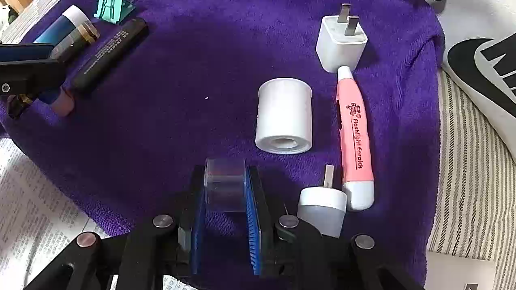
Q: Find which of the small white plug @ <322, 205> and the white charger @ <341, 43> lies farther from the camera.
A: the white charger
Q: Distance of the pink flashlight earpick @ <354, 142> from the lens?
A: around 4.7 inches
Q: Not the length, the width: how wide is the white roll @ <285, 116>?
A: around 1.1 inches
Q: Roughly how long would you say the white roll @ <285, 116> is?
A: around 1.6 inches
